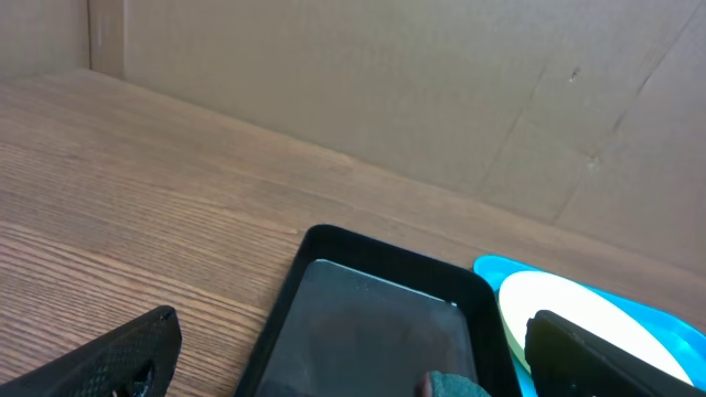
Q: What is the projected distance from the fingertips to the black tray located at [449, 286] along the approach direction? In cm, please. Round it.
A: 22cm
Q: How far left or right should I steer the arm to line up with the black tray? In cm, please. Round it.
A: right by 10cm
